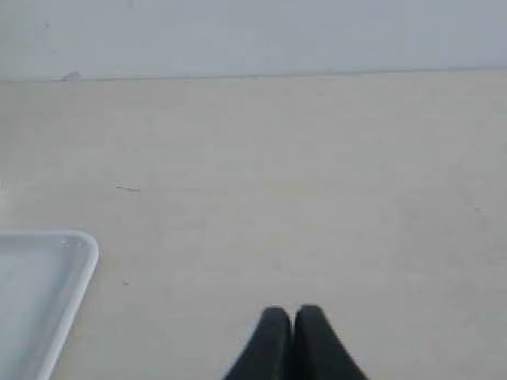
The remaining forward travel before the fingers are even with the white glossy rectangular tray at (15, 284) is 0.22 m.
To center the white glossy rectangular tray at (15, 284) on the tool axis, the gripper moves 0.18 m to the left and 0.11 m down.
